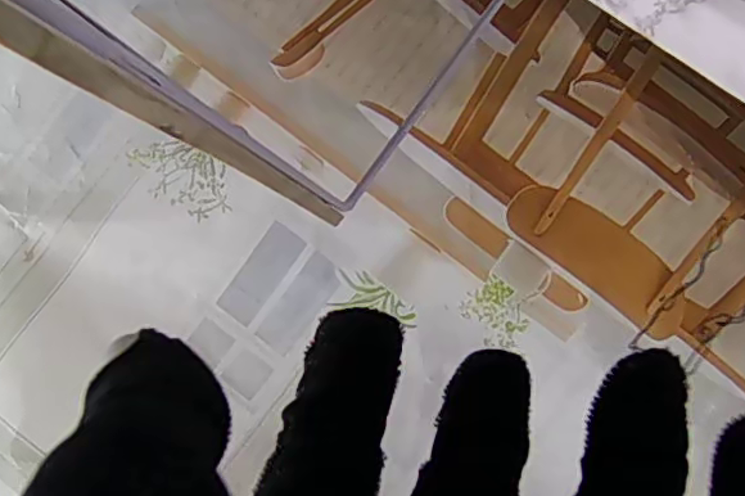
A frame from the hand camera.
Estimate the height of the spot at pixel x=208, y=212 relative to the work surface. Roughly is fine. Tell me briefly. It's 250 mm up.
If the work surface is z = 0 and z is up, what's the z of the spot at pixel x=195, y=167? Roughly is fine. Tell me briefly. It's 225 mm up.
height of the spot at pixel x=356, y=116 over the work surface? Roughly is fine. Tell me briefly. Its height is 104 mm.
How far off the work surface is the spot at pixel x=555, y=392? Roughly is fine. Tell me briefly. It's 192 mm up.
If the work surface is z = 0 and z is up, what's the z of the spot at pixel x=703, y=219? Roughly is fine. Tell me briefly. It's 0 mm up.
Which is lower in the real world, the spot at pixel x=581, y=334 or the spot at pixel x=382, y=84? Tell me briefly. It's the spot at pixel x=382, y=84.
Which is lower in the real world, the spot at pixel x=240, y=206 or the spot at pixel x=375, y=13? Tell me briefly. The spot at pixel x=375, y=13 is lower.
